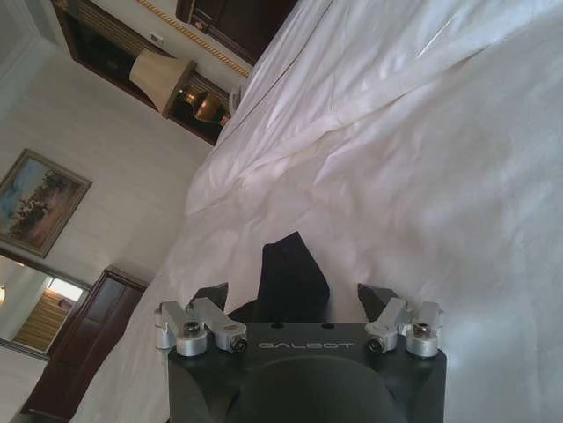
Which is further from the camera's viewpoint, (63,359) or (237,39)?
(63,359)

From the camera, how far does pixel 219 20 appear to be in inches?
71.84

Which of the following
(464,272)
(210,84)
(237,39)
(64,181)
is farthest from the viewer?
(64,181)

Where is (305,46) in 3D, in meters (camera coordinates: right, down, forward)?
(0.043, -0.259, 0.528)

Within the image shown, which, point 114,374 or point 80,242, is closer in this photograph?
point 114,374

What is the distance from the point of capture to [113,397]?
81.7cm

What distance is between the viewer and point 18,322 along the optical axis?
115.41 inches

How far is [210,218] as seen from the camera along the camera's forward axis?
2.904ft

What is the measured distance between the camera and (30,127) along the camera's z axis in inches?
122.44

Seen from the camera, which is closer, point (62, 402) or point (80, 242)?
point (62, 402)

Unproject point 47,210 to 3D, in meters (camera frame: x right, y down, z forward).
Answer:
(-2.090, -0.038, 3.107)

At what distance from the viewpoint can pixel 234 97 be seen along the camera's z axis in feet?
7.15

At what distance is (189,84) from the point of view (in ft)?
7.88

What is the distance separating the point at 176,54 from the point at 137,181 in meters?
1.46

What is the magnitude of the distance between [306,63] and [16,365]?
143.44 inches

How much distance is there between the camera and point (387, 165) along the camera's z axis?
0.27 meters

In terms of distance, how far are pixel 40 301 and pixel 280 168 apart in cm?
330.0

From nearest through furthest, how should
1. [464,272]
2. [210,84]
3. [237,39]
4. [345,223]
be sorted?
[464,272] < [345,223] < [237,39] < [210,84]

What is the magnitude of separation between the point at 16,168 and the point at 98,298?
142.0cm

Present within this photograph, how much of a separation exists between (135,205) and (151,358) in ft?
9.81

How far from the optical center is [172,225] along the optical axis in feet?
11.47

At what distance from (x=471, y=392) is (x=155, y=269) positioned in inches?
139.24

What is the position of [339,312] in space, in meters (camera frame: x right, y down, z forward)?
(0.040, 0.063, 0.223)
